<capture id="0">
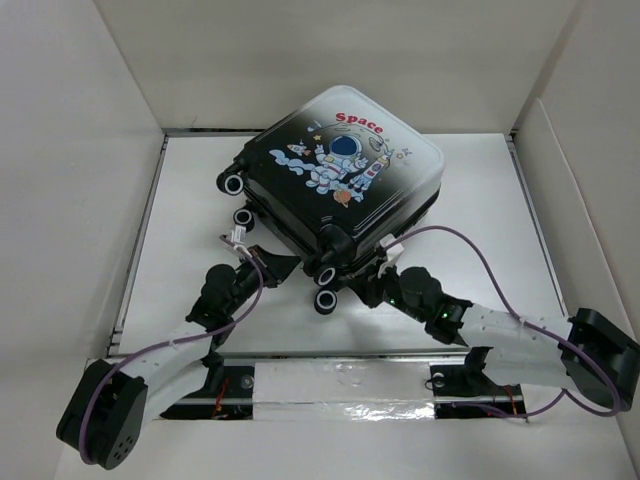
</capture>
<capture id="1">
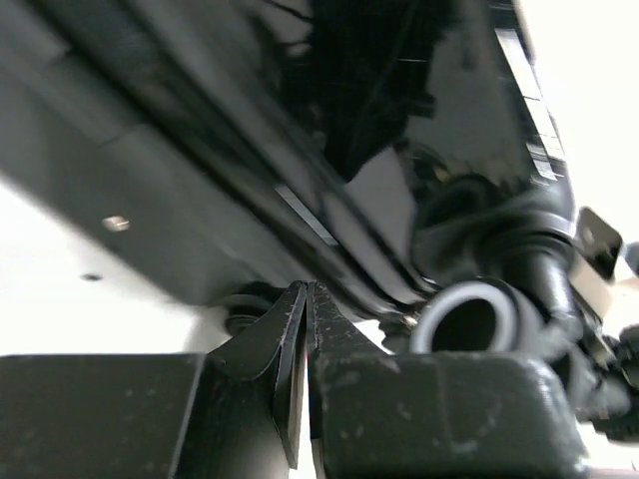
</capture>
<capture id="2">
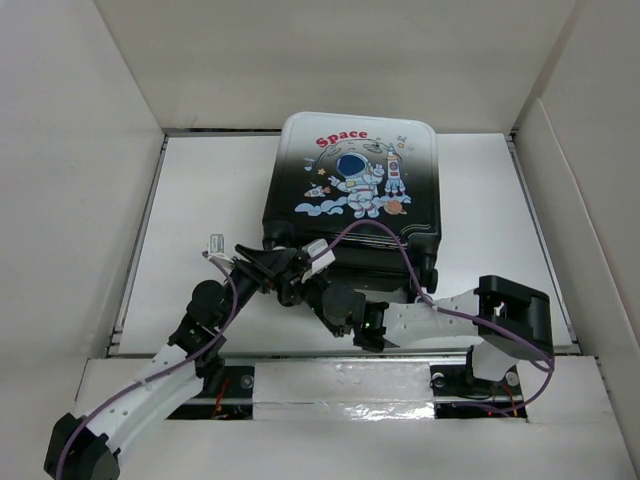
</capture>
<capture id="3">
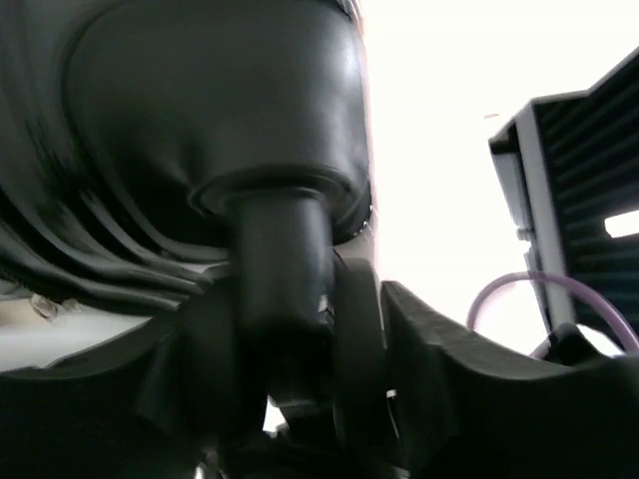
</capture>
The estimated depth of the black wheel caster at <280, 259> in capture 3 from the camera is 0.096 meters.
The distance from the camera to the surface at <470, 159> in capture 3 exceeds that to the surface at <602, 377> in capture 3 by 0.809 meters.
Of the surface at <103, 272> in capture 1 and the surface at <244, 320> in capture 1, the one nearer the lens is the surface at <103, 272> in capture 1.
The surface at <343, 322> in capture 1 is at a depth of 0.100 meters.
